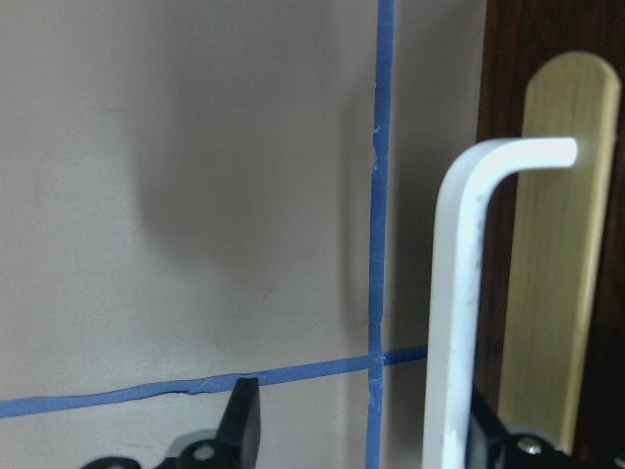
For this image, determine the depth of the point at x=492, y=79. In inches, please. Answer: 10.4 inches.
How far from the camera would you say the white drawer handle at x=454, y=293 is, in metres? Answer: 0.143 metres, roughly.
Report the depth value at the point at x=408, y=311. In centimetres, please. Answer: It's 29.7 centimetres away.
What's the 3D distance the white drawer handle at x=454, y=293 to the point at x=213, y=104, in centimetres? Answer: Best guess: 16.3 centimetres.
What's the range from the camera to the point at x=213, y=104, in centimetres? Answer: I'd say 23.9 centimetres.
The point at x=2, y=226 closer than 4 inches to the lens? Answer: no
